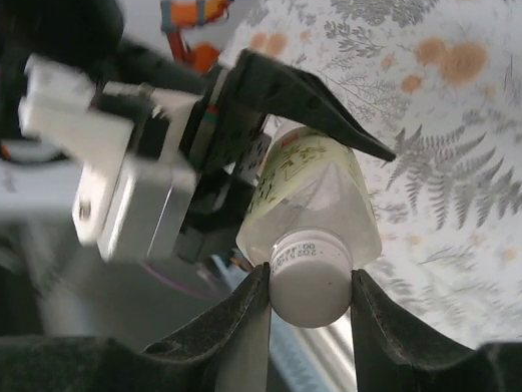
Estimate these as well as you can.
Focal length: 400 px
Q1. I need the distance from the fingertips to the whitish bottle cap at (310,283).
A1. About 0.015 metres from the whitish bottle cap at (310,283).

